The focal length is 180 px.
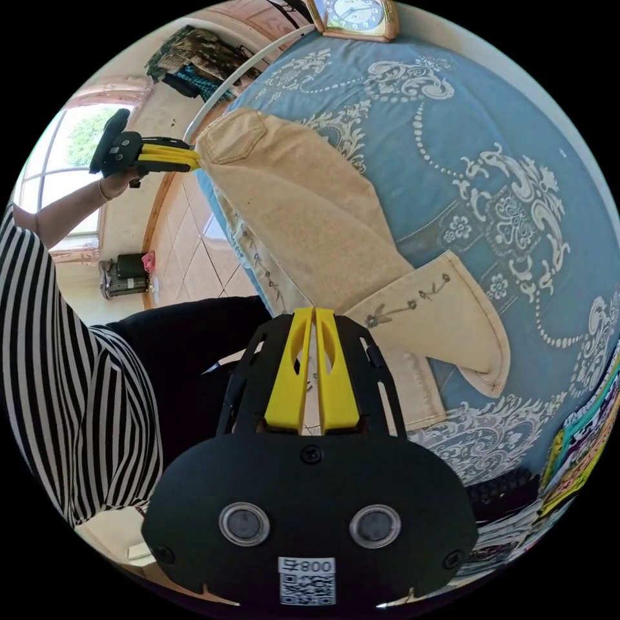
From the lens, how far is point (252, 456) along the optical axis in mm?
43

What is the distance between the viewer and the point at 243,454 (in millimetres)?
43

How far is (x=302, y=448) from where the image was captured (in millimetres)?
46
